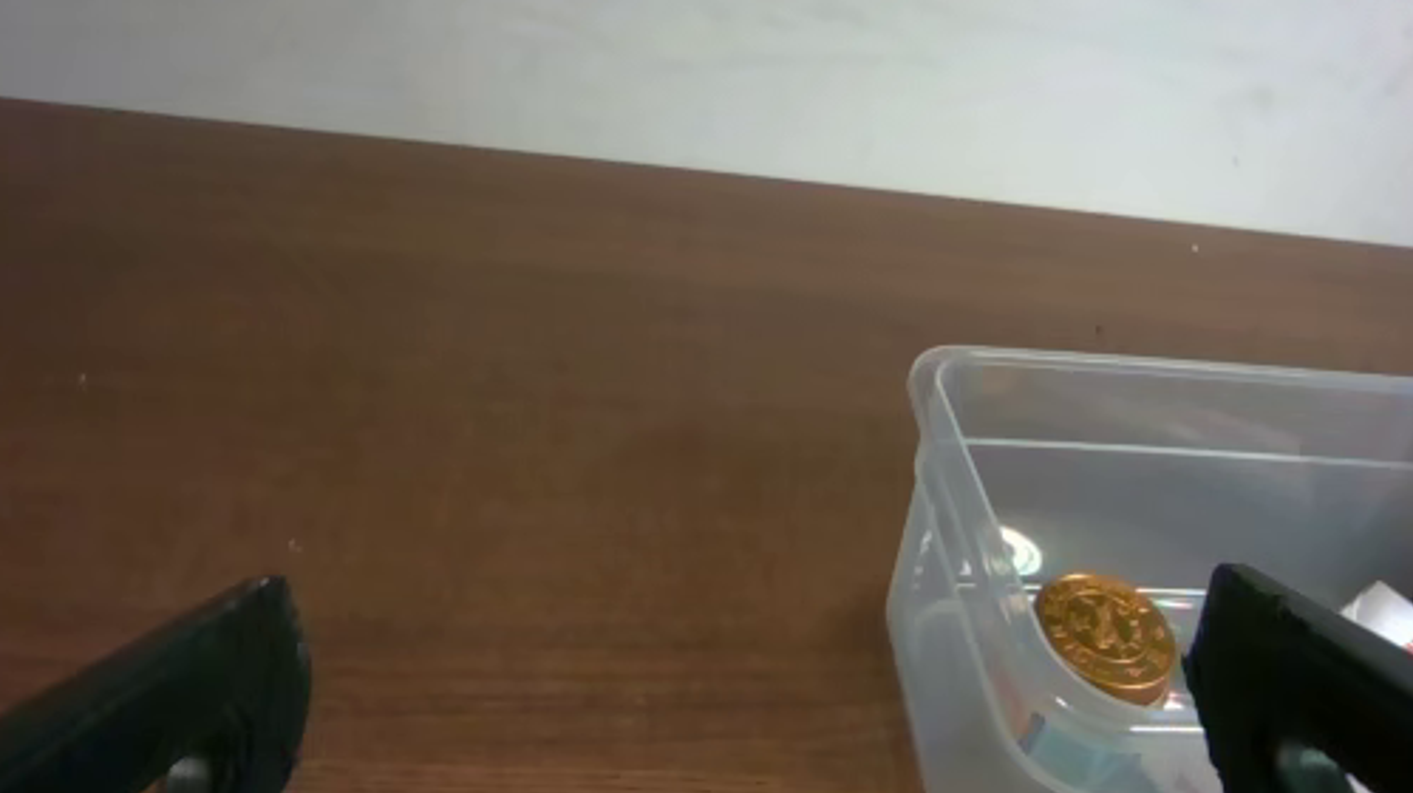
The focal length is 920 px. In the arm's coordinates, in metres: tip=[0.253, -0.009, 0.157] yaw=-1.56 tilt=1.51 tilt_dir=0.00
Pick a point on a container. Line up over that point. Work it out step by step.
Container: pixel (1142, 471)
Where the gripper would land: below the picture
Offset right in the picture ~ 0.145 m
Offset up in the picture ~ 0.166 m
Picture right, in the arm's axes = (cos(yaw), sin(yaw)) = (cos(-1.56), sin(-1.56)) = (0.011, -1.000)
Picture up, in the arm's axes = (-sin(yaw), cos(yaw)) = (1.000, 0.011)
Move = offset right * picture right + offset up * picture up = 0.145 * (0.011, -1.000) + 0.166 * (1.000, 0.011) = (0.168, -0.143) m
Target = tip + move = (0.253, -0.009) + (0.168, -0.143) = (0.421, -0.152) m
Distance to move = sqrt(0.168**2 + (-0.143)**2) = 0.221 m
Already lined up (within 0.02 m)? 0.221 >= 0.02, so no
